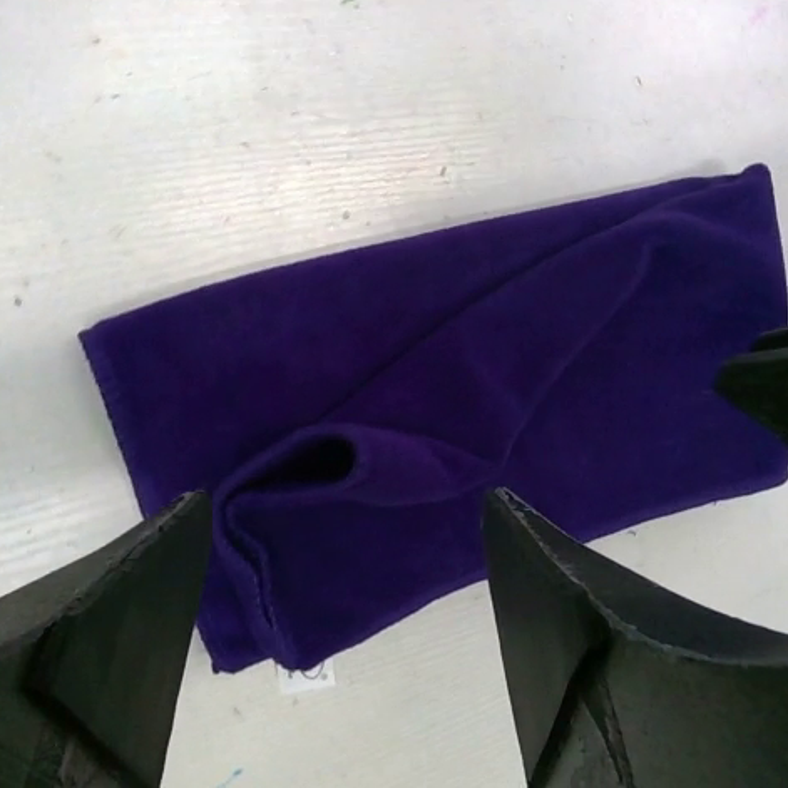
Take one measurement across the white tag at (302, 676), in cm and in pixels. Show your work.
Physical size ≈ 2.3 cm
Opposite edges: (278, 680), (332, 673)
Apparent size = √((332 - 278)² + (680 - 673)²) = 54 px
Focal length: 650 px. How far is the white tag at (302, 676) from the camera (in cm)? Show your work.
Depth = focal length · physical size / apparent size = 650 · 2.3 / 54 = 27.7 cm
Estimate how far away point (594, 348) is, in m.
0.274
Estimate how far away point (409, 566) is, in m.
0.261
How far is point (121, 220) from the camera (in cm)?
22.4
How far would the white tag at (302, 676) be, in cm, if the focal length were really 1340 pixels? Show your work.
Depth = focal length · physical size / apparent size = 1340 · 2.3 / 54 = 57.1 cm
